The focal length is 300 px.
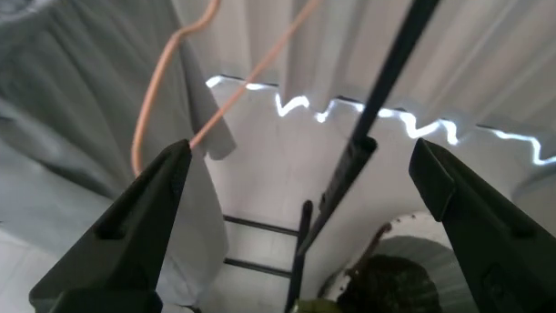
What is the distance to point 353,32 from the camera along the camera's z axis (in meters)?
1.017

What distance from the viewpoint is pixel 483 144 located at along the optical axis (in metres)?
1.304

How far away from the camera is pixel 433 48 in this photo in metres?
1.049

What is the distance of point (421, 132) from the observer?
1318 mm

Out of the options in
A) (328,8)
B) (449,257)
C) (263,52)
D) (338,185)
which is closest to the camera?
(338,185)

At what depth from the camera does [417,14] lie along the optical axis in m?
0.250

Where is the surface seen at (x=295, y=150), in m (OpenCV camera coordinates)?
(0.071, -0.026, 1.248)

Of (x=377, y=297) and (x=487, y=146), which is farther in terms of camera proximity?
(x=487, y=146)

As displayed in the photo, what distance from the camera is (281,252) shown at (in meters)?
1.050

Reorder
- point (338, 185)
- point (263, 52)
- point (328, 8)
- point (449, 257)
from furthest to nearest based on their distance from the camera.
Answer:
point (263, 52) > point (328, 8) > point (449, 257) > point (338, 185)

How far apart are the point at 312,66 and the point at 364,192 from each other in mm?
536

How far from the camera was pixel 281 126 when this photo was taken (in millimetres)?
1304

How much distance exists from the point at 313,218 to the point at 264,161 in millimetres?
304

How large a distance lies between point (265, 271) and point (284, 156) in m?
0.453

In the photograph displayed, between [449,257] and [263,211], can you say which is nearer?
[449,257]

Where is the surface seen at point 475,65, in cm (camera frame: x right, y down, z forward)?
(67.8, -31.1, 100.7)

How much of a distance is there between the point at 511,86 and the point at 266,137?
93.3cm

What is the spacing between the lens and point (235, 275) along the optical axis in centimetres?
100.7

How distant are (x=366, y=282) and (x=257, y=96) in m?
0.889

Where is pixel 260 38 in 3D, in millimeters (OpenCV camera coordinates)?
(-69, -462, 1155)

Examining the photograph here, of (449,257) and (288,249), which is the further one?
(288,249)

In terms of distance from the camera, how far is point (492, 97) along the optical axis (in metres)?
1.114

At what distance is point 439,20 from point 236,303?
1139 mm
